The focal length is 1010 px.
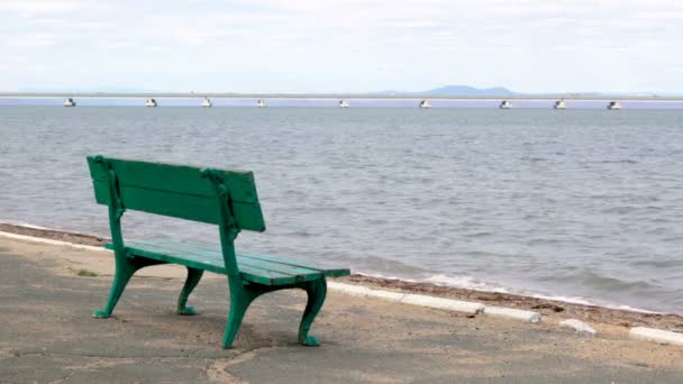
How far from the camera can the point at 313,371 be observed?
5.39m

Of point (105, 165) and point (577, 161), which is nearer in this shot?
point (105, 165)

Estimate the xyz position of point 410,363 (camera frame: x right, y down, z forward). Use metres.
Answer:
(0.39, 0.96, 5.68)

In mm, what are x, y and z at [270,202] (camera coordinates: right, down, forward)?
(-1640, 245, 23266)

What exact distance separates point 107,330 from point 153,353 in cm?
71

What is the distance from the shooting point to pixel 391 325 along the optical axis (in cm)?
699

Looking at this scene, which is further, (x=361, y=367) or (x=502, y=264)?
(x=502, y=264)

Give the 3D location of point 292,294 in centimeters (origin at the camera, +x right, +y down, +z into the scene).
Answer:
(-39, 82, 809)

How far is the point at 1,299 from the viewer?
7.07 m

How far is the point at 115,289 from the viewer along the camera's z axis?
261 inches

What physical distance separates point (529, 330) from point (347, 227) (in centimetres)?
1140

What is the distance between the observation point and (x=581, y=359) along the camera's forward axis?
19.5 ft

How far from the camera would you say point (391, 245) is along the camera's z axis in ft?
50.7

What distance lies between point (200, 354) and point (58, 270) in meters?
3.48

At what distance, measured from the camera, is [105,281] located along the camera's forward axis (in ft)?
27.1

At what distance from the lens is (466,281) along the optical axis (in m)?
12.1

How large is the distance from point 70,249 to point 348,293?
11.5 ft

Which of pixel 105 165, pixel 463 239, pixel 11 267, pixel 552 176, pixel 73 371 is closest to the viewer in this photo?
pixel 73 371

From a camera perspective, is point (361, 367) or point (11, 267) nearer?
point (361, 367)

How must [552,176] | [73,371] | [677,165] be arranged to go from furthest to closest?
[677,165] > [552,176] > [73,371]

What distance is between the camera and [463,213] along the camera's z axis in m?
21.0

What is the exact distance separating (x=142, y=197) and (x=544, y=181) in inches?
1053

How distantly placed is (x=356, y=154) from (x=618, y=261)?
36184 millimetres
